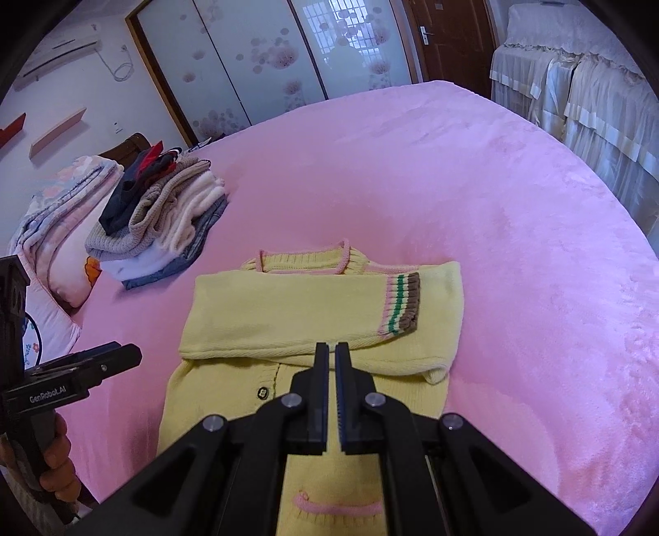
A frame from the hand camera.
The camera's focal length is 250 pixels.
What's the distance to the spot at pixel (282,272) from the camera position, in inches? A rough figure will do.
12 inches
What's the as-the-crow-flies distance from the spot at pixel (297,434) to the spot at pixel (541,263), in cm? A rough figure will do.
29 centimetres
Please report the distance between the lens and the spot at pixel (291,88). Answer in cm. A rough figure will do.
156 centimetres
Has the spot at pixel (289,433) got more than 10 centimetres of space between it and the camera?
no
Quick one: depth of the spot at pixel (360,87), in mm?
1529 millimetres
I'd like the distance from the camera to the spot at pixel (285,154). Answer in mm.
644 millimetres
